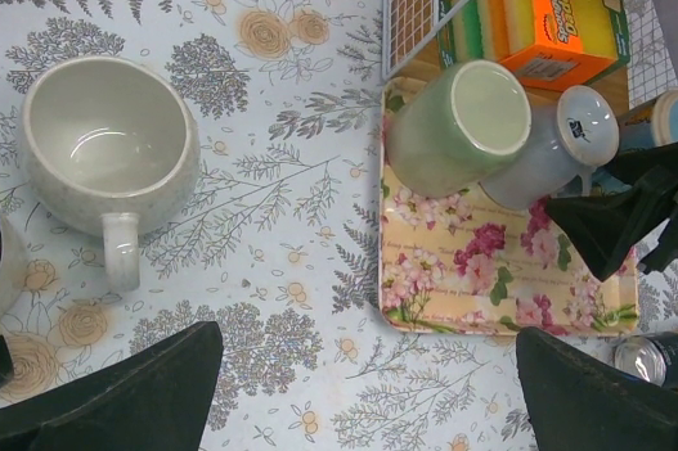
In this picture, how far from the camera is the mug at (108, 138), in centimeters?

33.3 cm

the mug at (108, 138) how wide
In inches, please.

3.6 in

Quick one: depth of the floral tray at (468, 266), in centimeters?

44.3 cm

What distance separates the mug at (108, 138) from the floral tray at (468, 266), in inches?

11.6 in

